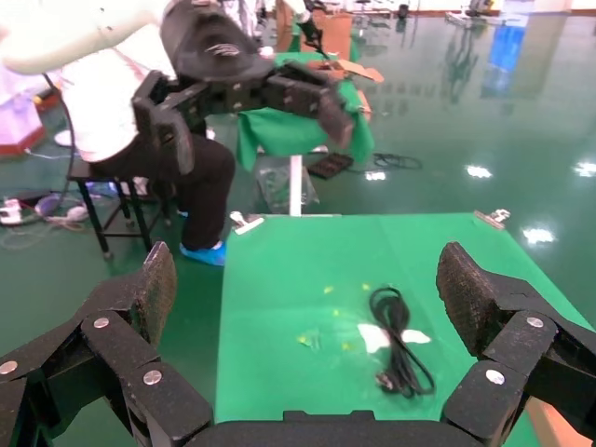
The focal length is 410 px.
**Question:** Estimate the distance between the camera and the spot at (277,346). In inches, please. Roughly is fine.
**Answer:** 24 inches

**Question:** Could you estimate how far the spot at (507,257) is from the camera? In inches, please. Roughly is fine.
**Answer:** 31 inches

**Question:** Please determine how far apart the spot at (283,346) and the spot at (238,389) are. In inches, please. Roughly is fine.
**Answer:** 4 inches

